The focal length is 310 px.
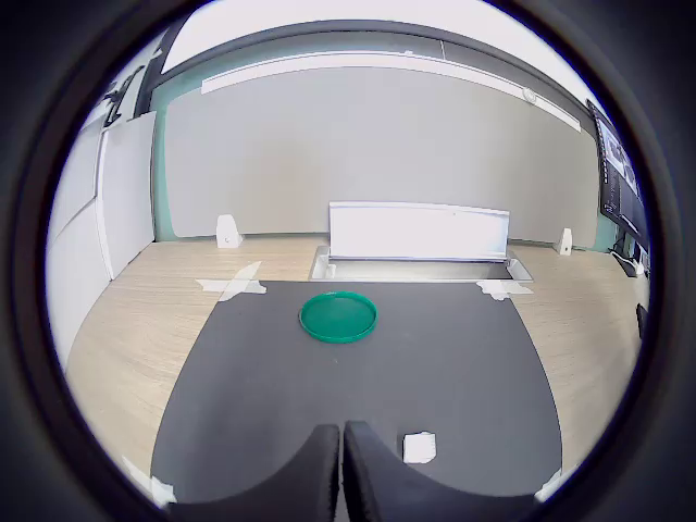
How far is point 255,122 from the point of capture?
1.414ft

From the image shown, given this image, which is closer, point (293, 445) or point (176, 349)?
point (293, 445)

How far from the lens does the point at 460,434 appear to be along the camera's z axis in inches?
7.85

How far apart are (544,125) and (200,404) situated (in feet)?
2.211

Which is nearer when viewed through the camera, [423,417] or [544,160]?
[423,417]

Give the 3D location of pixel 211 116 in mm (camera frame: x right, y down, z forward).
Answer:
(-253, -277, 421)

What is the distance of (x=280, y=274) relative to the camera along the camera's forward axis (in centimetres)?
43.7

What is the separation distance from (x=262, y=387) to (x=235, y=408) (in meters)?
0.038

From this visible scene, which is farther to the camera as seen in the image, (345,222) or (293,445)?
(345,222)

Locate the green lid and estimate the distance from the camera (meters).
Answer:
(338,314), 0.350 meters

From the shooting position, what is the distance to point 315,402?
242 millimetres

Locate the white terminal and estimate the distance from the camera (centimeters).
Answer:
(419, 445), 18.9 centimeters

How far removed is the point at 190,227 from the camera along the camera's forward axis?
53.6 centimetres

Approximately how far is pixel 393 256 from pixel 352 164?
163 mm

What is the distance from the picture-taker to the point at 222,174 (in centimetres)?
48.0

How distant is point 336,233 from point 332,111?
0.206 meters

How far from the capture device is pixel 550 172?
425mm

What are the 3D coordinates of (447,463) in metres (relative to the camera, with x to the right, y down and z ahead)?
(0.075, 0.152, 0.174)

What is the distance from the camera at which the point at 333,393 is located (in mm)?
252
